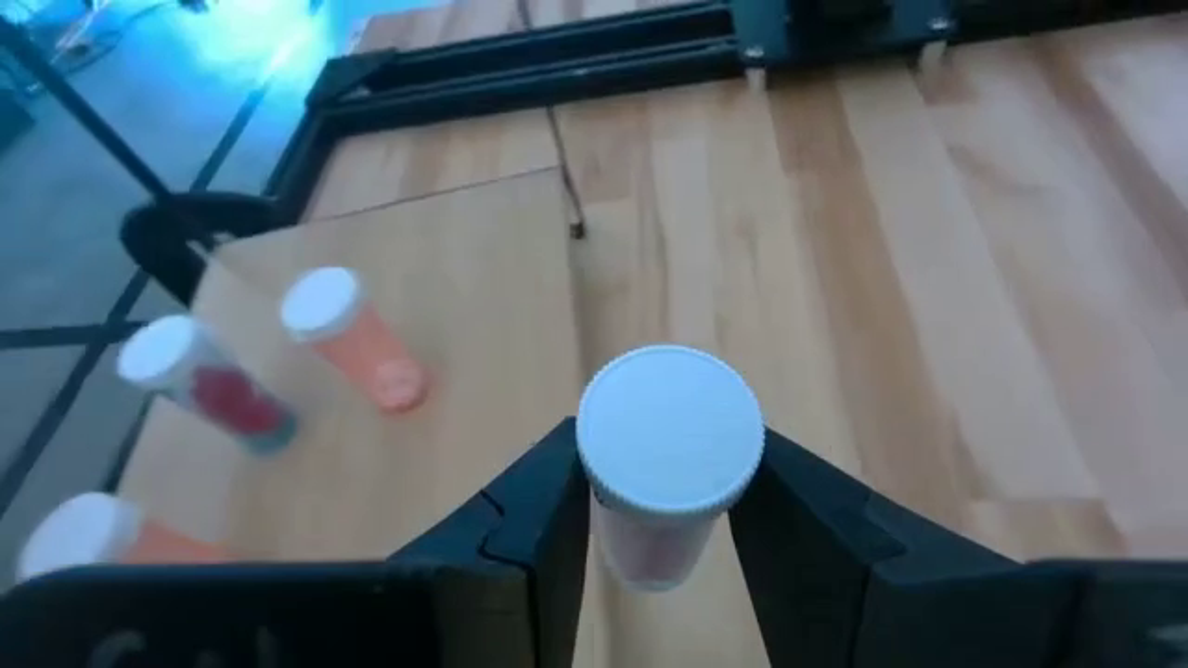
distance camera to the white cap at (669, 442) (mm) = 84
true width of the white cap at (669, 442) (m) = 0.026
